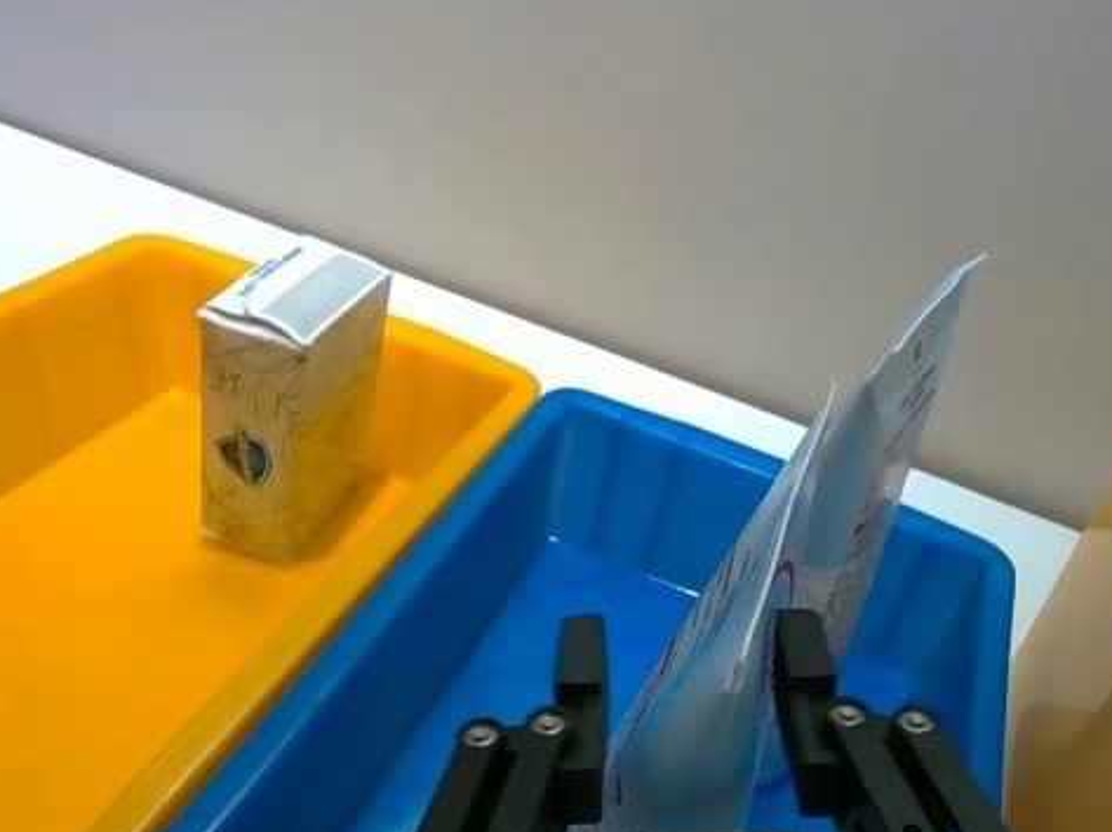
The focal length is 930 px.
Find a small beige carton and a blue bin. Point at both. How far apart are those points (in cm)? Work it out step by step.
Small beige carton: pixel (290, 403), depth: about 27.6 cm
Blue bin: pixel (410, 682), depth: about 27.3 cm
Gap across the image: about 9.1 cm
Depth gap = 27.6 - 27.3 = 0.3 cm
Straight-line distance = sqrt(gap across the image^2 + depth gap^2) = sqrt(9.1^2 + 0.3^2) = 9.1 cm
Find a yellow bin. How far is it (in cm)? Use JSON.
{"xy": [48, 567], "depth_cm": 30.8}
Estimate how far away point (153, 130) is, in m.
0.50
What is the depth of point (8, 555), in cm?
30.7
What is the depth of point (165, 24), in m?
0.46
